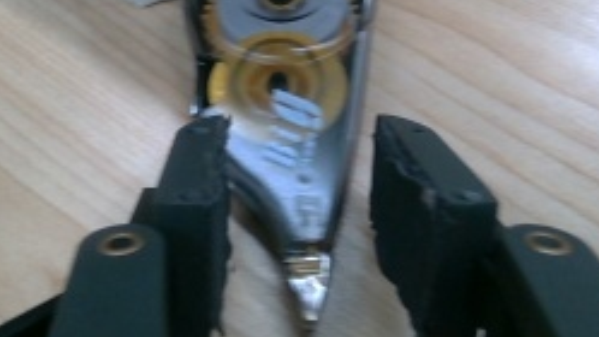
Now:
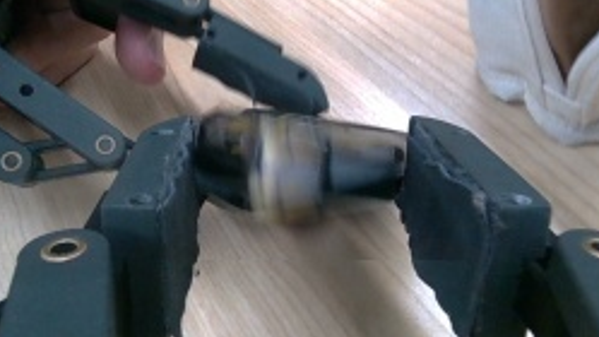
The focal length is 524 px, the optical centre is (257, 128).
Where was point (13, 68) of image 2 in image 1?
out of view
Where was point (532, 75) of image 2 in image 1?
out of view
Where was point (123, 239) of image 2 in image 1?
on the gripper
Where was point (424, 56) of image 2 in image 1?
out of view
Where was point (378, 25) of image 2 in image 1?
out of view
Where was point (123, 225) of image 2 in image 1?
on the gripper
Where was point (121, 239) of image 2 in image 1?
on the gripper
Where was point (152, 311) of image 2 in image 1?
on the gripper
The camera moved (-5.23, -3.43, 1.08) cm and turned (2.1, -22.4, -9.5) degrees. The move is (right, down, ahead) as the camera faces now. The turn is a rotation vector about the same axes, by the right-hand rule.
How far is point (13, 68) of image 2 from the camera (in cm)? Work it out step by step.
Same point in image 1: out of view, so can't triangulate
Estimated depth ≈ 13.2 cm
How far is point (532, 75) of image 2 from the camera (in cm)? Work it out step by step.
Same point in image 1: out of view, so can't triangulate
Estimated depth ≈ 13.6 cm
